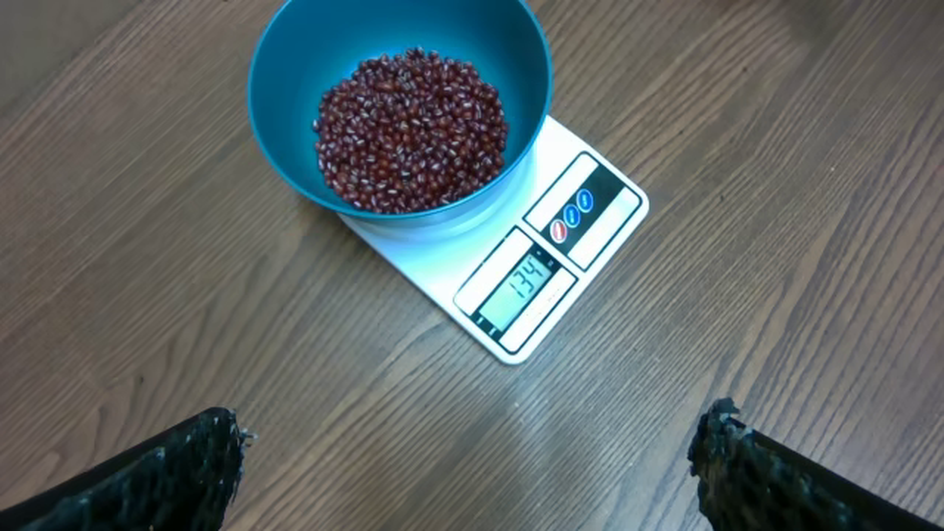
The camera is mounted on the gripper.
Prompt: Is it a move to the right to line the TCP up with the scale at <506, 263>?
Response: Yes.

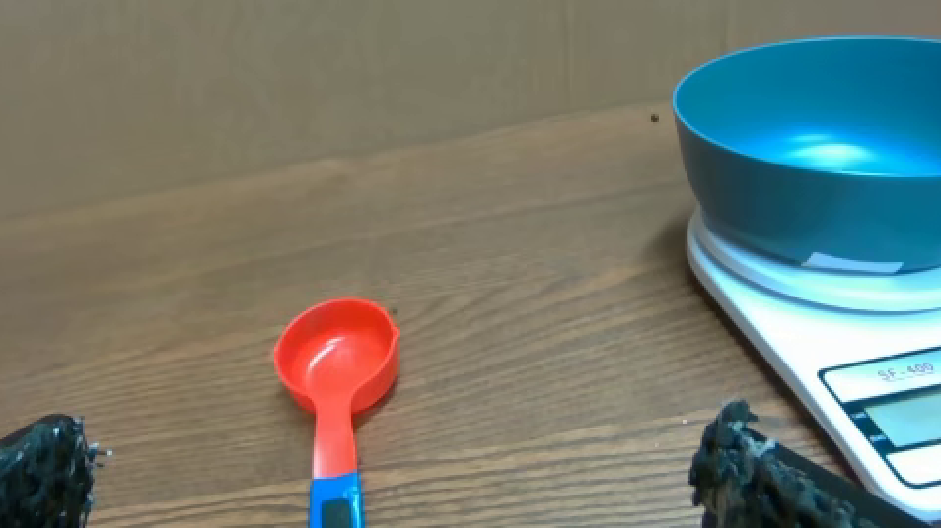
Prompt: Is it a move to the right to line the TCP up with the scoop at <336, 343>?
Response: No.

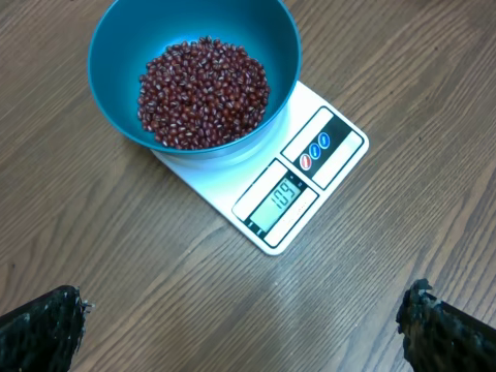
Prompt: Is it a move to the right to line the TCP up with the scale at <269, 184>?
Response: Yes.

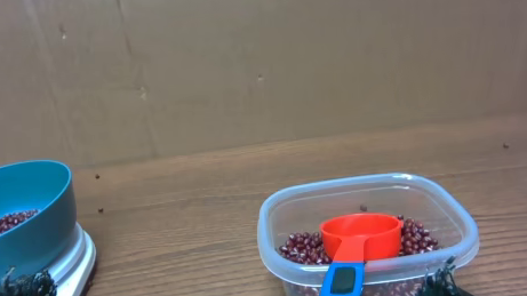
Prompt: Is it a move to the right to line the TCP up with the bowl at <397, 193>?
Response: Yes.

